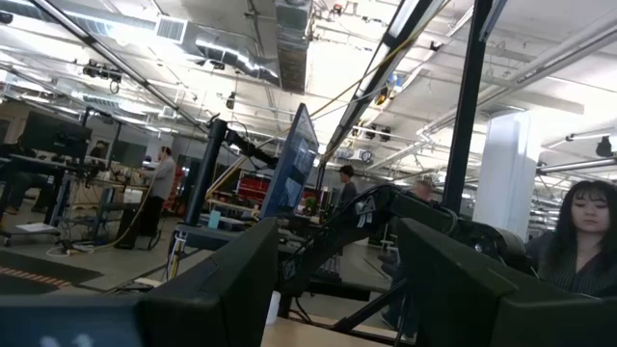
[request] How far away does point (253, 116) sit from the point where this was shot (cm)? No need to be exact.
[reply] about 478 centimeters
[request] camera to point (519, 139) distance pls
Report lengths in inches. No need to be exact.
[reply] about 111 inches
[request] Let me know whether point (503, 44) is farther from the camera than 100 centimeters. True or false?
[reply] true
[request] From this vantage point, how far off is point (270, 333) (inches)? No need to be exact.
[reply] about 21 inches
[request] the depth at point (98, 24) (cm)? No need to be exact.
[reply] about 296 centimeters
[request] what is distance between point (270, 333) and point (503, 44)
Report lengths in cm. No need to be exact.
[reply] about 282 centimeters
